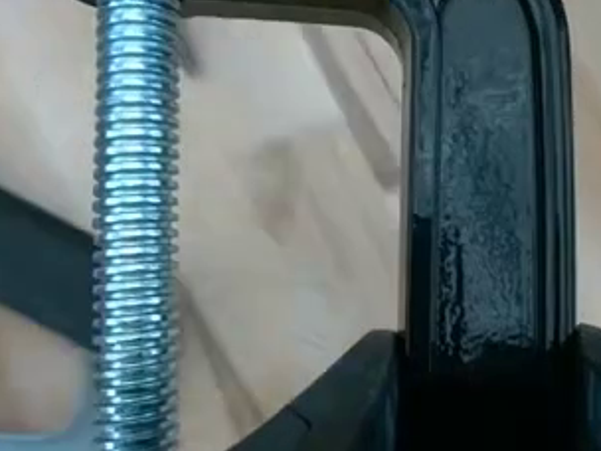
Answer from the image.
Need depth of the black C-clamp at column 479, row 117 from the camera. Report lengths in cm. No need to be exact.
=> In this image, the depth of the black C-clamp at column 479, row 117 is roughly 10 centimeters.
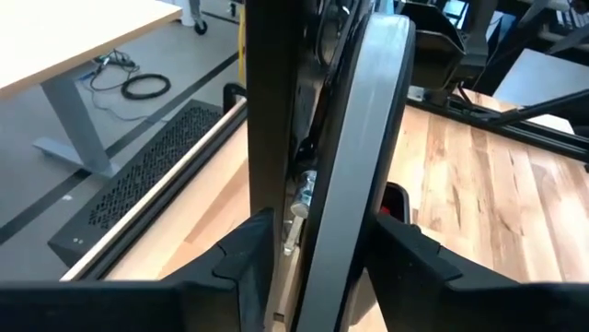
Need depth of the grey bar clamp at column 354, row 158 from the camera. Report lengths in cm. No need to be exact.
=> In this image, the depth of the grey bar clamp at column 354, row 158 is roughly 8 centimeters.
